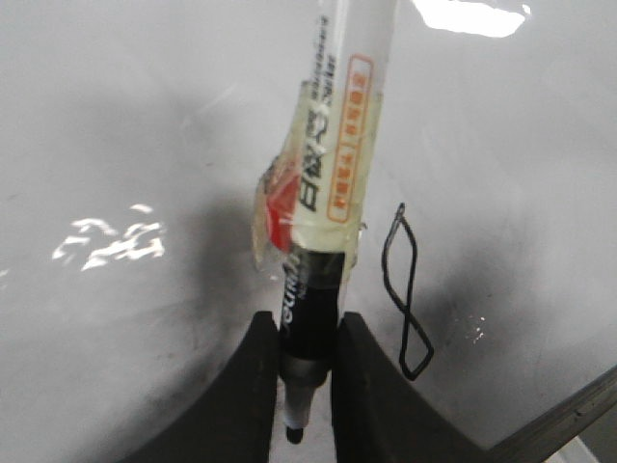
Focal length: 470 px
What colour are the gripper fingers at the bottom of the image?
Black or very dark grey.
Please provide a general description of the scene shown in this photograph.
A pale, pen-like object with printed text and a black band is held upright between two dark gripper fingers. Behind it is a glossy light grey surface with bright reflections, on which a thin dark loop and a partly hidden item with a red area can be seen.
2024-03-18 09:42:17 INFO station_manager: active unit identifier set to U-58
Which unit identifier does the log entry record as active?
The log entry records the active unit identifier as U-58.
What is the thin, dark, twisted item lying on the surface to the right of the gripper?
A loop of dark cord or band.
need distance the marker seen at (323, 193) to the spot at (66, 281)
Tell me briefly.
Roughly 2.4 in in a straight line.
